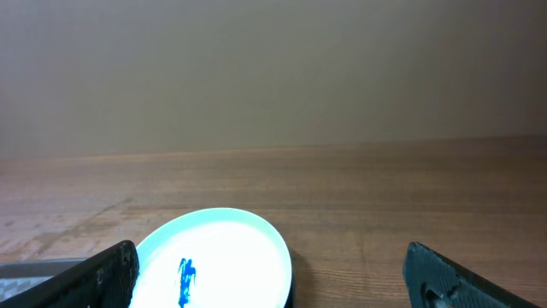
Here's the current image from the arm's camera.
Input: Tell me whether the surface at <18, 138> is closer to the camera than the surface at <413, 74>. (yes/no)
Output: no
Input: Tell me the depth offset from the surface at <195, 233> to the surface at <104, 156>.
Output: 338 mm
Input: What is the distance between the camera and the surface at <524, 142>?
Output: 553 mm
